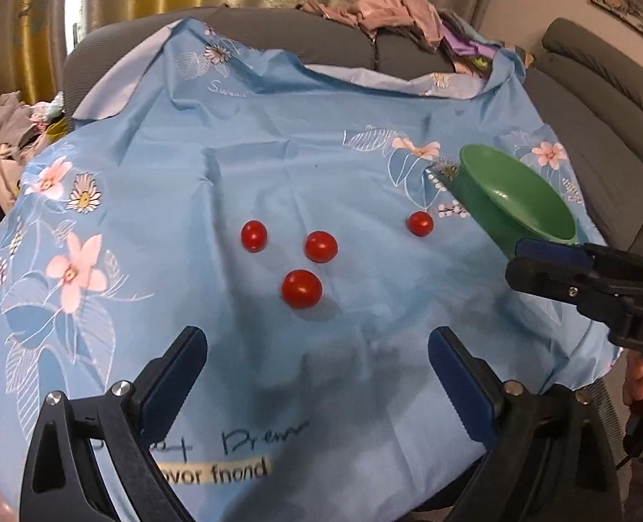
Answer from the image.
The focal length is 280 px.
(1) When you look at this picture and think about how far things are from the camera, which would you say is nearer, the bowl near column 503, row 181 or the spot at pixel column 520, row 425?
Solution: the spot at pixel column 520, row 425
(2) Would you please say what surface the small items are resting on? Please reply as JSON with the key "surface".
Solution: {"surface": "blue floral cloth"}
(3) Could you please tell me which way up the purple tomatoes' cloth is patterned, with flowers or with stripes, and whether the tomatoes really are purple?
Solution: Flowers; the tomatoes are red.
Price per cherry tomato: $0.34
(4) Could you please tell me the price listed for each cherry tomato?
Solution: The listed price is $0.34 per cherry tomato.
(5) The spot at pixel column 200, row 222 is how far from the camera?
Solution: approx. 9.2 inches
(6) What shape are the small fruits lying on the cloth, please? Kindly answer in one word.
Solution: Round
